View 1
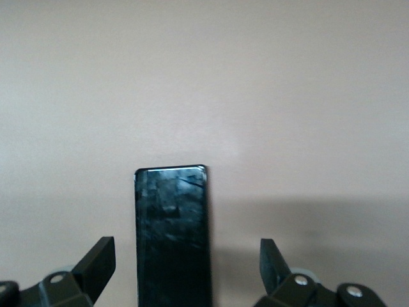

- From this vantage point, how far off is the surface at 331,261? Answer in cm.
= 21.5
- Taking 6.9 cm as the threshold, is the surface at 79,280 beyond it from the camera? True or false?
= true
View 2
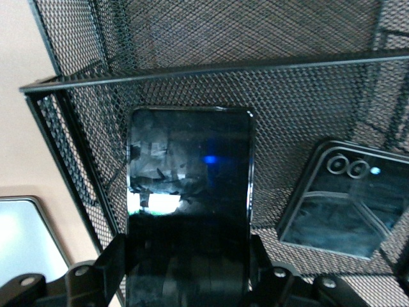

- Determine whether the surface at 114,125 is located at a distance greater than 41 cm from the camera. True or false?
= false
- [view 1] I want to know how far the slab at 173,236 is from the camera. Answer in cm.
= 23.5
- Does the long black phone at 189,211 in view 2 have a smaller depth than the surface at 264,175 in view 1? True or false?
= true
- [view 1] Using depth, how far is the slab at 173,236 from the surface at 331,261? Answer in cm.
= 14.4
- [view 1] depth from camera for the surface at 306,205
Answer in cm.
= 22.3
